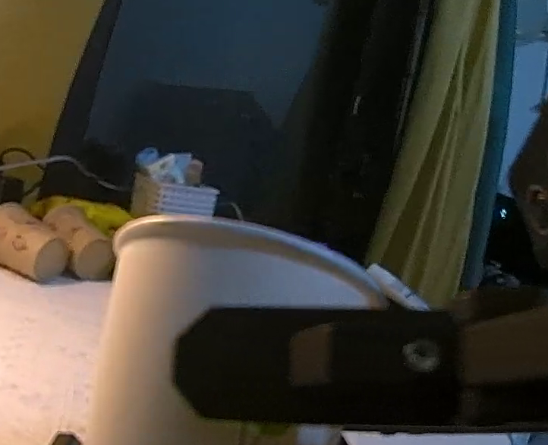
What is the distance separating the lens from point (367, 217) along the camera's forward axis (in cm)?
124.7

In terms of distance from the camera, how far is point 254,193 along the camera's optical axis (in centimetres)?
111.4

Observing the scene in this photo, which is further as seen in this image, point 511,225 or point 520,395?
point 511,225

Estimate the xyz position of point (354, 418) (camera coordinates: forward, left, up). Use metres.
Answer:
(0.063, -0.012, -0.028)

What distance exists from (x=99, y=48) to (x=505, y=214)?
1.767m

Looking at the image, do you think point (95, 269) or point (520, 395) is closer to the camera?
point (520, 395)

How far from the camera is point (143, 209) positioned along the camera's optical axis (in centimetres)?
63.4

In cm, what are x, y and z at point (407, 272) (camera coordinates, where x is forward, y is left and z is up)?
(120.5, -35.9, -12.1)

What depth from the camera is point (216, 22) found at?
2.739 feet

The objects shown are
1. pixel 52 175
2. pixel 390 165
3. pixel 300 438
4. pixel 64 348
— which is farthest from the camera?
pixel 390 165

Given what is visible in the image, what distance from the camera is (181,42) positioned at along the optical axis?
77.1cm

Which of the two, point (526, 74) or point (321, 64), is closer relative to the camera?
point (321, 64)

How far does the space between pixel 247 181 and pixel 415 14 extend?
2.469 ft

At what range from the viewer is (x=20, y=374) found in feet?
0.846

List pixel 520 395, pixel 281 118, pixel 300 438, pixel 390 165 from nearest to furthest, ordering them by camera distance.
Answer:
pixel 520 395 < pixel 300 438 < pixel 281 118 < pixel 390 165

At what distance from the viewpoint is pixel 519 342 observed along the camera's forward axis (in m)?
0.053

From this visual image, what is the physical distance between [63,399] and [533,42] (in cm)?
249.9

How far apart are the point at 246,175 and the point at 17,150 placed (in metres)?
0.607

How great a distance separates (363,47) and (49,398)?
3.912 feet

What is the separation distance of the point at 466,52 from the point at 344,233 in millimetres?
651

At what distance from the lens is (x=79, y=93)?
611 millimetres

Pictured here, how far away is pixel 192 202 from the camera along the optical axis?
64.0 centimetres

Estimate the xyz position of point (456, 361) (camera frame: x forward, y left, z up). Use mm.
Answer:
(59, -26, -18)
